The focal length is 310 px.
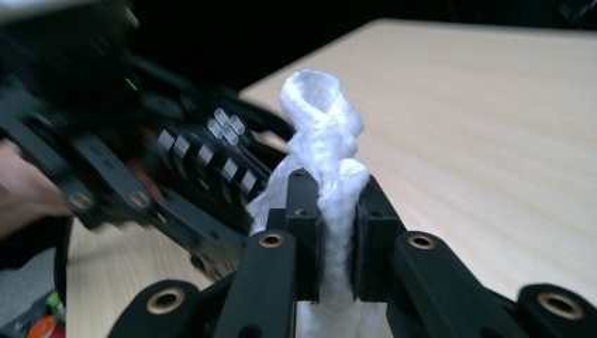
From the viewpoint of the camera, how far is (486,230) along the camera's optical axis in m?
0.21

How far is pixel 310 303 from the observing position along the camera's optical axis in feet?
0.28

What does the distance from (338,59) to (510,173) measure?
13.45 inches

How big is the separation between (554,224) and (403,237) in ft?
0.63

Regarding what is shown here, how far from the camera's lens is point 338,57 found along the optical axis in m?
0.52

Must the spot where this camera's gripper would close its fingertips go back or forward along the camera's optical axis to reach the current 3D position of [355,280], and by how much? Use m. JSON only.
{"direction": "back", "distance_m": 0.030}

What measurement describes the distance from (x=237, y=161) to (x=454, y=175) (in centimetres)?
19.2

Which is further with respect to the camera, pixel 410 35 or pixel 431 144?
pixel 410 35

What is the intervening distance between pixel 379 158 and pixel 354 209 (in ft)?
0.71

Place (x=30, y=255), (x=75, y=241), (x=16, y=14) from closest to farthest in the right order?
1. (x=16, y=14)
2. (x=75, y=241)
3. (x=30, y=255)

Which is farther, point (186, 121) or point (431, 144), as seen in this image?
point (431, 144)

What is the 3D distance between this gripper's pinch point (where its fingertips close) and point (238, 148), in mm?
54

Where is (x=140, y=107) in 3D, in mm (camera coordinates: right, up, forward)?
(-84, 32, 162)

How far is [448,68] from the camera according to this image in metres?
0.39

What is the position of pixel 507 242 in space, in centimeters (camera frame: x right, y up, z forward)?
(13.5, -4.8, 19.6)

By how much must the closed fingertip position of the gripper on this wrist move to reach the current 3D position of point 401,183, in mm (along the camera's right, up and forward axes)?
(80, -6, 148)

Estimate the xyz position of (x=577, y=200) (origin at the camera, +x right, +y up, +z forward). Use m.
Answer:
(0.188, -0.021, 0.205)

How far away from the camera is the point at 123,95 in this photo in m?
0.15

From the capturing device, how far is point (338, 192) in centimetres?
8.4

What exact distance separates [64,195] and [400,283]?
0.438 ft

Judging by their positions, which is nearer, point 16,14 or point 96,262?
point 16,14

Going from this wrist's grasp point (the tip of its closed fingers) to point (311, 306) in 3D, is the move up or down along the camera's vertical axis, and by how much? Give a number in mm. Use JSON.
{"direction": "down", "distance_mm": 33}

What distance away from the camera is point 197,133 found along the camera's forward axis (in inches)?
5.98

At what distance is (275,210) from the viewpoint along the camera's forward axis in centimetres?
8.8

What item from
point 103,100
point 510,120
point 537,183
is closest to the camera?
point 103,100

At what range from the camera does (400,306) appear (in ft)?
0.22

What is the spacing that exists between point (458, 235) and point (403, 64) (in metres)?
0.30
